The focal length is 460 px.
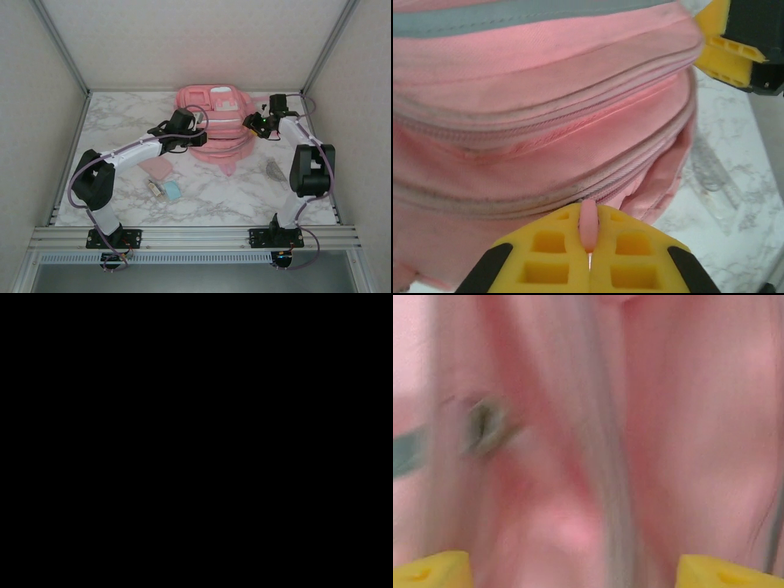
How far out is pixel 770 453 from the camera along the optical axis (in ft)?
0.44

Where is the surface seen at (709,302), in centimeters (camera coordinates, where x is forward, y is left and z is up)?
(13.3, -3.6, 4.1)

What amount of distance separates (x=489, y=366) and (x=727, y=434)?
7.0cm

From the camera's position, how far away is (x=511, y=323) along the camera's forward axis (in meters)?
0.12

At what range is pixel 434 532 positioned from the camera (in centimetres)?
11.8

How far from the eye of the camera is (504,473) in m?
0.13

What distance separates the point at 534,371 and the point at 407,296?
0.04 metres

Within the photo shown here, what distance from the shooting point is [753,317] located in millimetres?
131

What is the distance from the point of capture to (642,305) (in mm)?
136

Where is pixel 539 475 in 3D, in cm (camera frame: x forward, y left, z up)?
(13.0, 1.4, -0.9)

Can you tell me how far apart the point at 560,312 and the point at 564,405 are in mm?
25

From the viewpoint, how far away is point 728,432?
13.3 cm

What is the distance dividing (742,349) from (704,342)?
11 millimetres

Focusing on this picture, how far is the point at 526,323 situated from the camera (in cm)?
12.2

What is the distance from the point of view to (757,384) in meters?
0.13

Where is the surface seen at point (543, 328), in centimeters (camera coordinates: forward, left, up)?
(12.1, 1.2, 3.0)

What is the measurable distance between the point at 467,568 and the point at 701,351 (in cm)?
8.8
